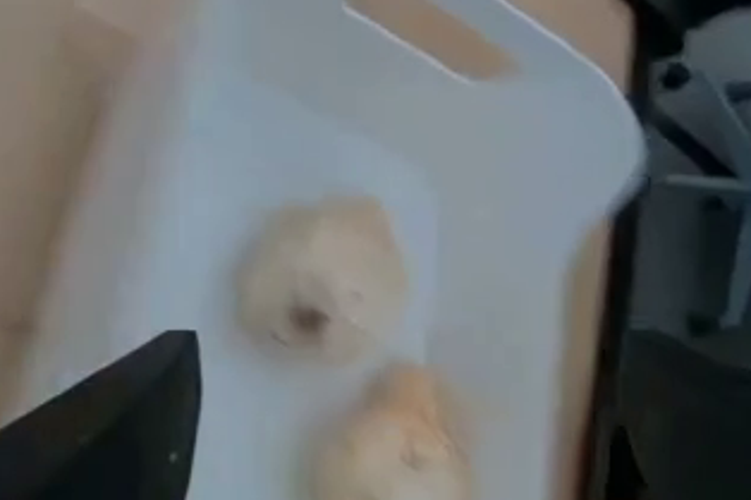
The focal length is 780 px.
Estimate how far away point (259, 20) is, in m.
0.214
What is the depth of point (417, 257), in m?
0.270
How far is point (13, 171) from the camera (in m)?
0.198
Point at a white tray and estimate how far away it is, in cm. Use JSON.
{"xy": [285, 108], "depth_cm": 24.6}
